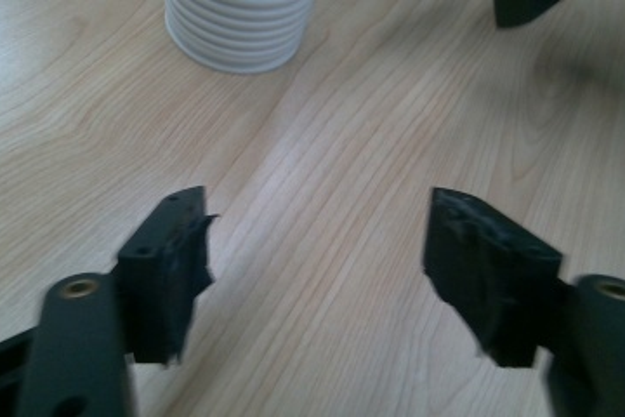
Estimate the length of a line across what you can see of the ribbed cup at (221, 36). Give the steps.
Physical size ≈ 6.4 cm
Edges: (171, 36), (301, 36)
Size in pixels = 301 − 171 = 130 px
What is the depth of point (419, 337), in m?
0.146
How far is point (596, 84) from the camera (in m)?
0.247
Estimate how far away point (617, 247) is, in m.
0.187
